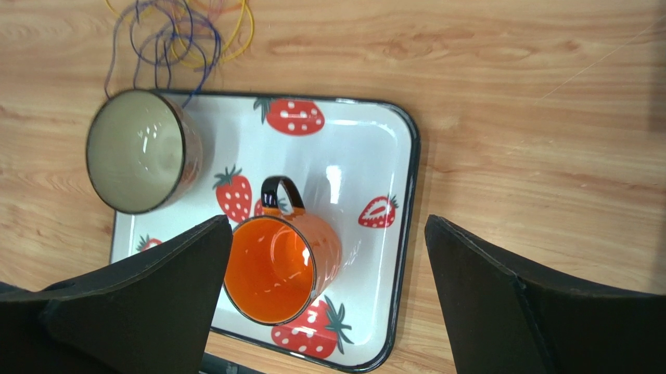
The tray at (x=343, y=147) - right of the hand or not? Return a boolean. True
